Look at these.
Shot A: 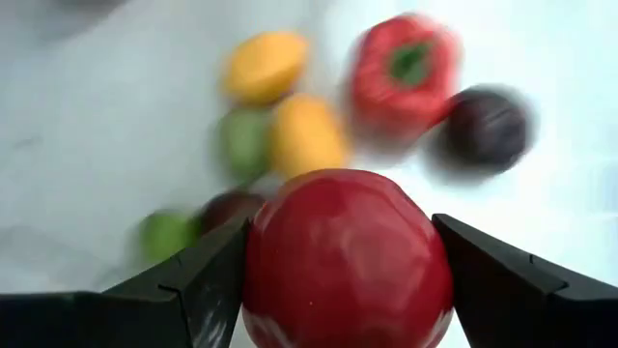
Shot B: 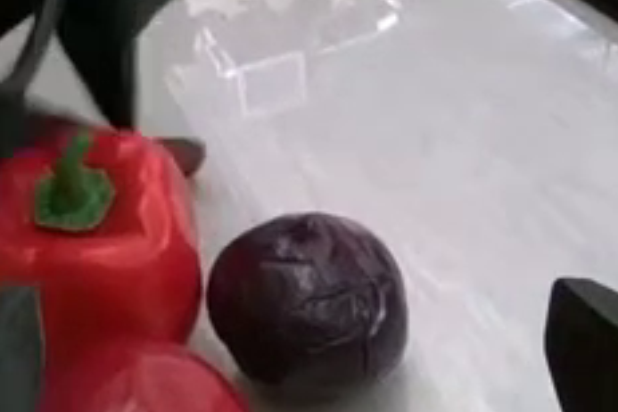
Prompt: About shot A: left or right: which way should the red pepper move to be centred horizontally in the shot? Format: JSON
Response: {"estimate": "left"}

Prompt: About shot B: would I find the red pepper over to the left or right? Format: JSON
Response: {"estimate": "left"}

